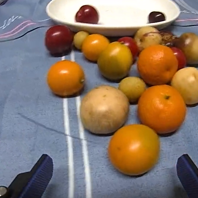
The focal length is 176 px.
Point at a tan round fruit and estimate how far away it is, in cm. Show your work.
Pixel: (104, 109)
Opposite edges: (80, 109), (129, 109)
Span in pixels = 129 - 80 = 49 px
Physical span ≈ 4.2 cm
Distance from the camera = focal length * physical span / span in pixels = 176 * 4.2 / 49 = 15.1 cm
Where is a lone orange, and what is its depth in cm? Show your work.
Pixel: (65, 78)
Opposite edges: (63, 59), (68, 97)
Span in pixels = sqrt((68 - 63)^2 + (97 - 59)^2) = 38 px
Physical span ≈ 3.8 cm
Distance from the camera = focal length * physical span / span in pixels = 176 * 3.8 / 38 = 17.6 cm
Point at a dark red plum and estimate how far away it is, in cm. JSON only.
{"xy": [58, 39], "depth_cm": 21.0}
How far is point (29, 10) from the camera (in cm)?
34.2
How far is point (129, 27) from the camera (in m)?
0.218
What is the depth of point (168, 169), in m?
0.132
